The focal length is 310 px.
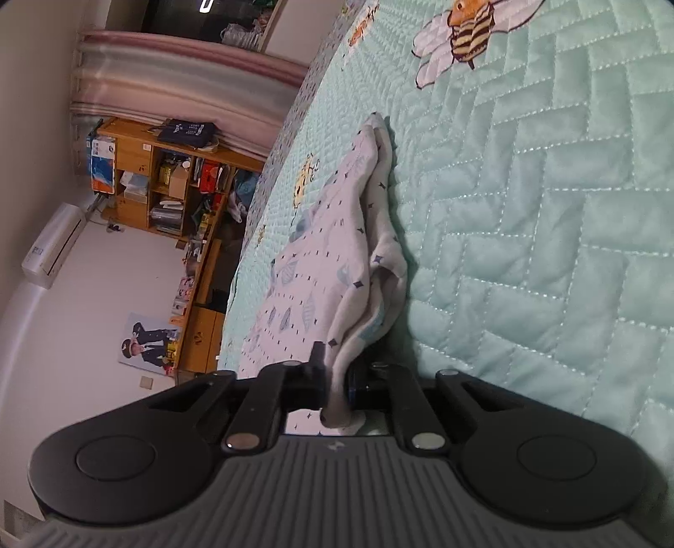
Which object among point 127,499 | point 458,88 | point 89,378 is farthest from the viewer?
point 89,378

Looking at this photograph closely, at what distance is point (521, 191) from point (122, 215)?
317.6 centimetres

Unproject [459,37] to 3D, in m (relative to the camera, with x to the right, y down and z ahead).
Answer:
(0.074, -0.144, 0.141)

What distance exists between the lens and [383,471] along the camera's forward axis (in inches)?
1.96

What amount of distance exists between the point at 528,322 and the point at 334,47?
90.4 centimetres

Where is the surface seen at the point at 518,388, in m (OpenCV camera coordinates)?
(0.051, 0.032, 0.074)

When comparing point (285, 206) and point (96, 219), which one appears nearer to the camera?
point (285, 206)

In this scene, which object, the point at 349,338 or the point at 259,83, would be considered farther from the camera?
the point at 259,83

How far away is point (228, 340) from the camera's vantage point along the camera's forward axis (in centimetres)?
93.8

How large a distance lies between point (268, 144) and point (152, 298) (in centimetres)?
154.8

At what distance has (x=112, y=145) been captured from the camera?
1898mm

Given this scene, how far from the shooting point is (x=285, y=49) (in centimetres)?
189.5

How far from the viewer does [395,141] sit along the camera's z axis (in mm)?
190

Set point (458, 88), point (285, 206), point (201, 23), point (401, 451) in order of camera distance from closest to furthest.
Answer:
point (401, 451)
point (458, 88)
point (285, 206)
point (201, 23)

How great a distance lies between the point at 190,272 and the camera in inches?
96.11

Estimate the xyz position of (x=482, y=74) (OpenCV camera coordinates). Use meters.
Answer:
(0.070, -0.096, 0.118)

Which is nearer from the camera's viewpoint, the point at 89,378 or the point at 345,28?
the point at 345,28

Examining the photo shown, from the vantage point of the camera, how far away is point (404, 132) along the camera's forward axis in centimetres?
18.5

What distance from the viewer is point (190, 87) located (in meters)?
1.933

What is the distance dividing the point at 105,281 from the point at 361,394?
279.1 cm

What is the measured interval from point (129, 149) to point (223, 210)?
970 millimetres

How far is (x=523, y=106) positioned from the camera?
0.092 metres

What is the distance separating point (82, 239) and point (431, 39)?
3.162 metres
